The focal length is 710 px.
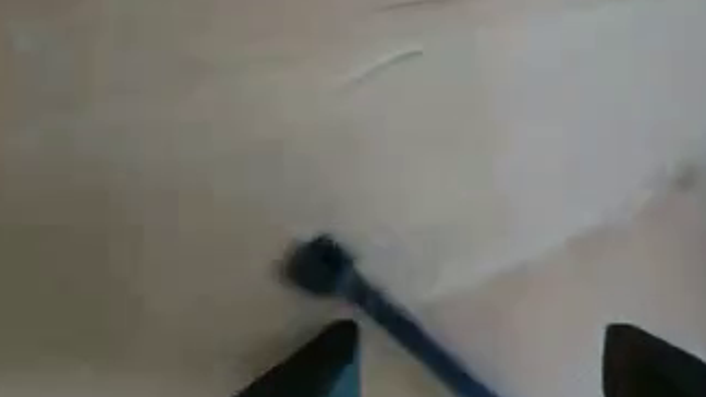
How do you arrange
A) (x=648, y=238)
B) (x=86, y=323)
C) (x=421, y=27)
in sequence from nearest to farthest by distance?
(x=86, y=323), (x=421, y=27), (x=648, y=238)

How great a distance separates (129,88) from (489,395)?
0.076 m

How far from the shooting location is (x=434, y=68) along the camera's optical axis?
120 mm

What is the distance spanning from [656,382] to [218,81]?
0.072 metres

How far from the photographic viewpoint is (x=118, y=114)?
0.098m

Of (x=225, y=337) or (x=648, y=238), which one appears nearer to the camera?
(x=225, y=337)

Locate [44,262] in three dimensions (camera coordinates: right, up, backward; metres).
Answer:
(-0.039, -0.008, -0.093)

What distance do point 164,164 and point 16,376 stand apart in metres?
0.033

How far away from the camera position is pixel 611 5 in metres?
0.140

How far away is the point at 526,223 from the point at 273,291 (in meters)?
0.049

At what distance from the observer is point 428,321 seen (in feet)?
0.382

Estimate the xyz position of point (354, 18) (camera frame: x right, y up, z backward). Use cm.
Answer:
(0.0, 2.8, -11.4)

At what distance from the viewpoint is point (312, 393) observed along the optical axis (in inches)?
3.06

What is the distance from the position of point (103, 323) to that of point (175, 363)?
0.011 metres

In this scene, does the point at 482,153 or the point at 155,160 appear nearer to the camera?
the point at 155,160

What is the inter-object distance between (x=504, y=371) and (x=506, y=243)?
0.075ft

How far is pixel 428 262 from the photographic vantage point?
0.117 metres

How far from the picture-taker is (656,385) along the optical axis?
8.2 centimetres

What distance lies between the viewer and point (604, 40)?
138mm

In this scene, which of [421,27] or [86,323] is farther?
[421,27]

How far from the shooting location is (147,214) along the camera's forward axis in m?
0.099

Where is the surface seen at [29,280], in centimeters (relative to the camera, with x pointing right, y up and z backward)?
(-4.0, -1.0, -9.2)

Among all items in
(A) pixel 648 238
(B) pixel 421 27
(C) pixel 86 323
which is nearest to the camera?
(C) pixel 86 323
